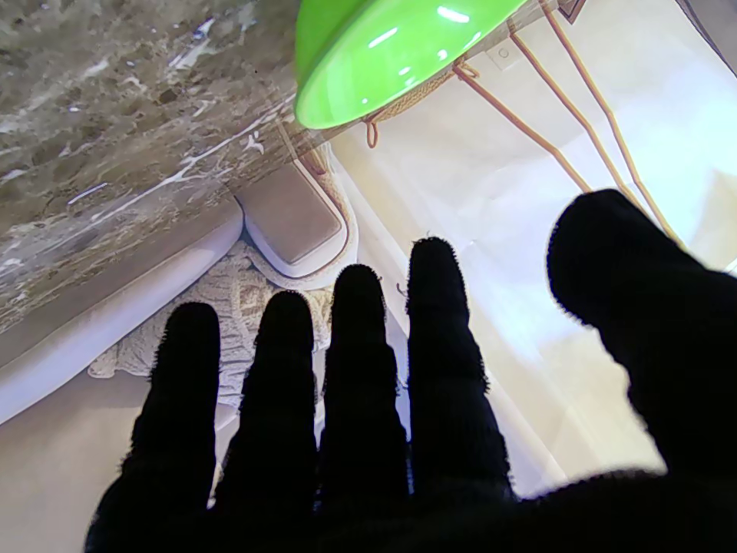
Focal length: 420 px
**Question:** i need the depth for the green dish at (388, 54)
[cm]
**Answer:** 22 centimeters.

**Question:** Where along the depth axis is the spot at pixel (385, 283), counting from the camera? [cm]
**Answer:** 49 centimeters.

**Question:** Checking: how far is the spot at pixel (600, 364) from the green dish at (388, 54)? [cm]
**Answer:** 45 centimeters.

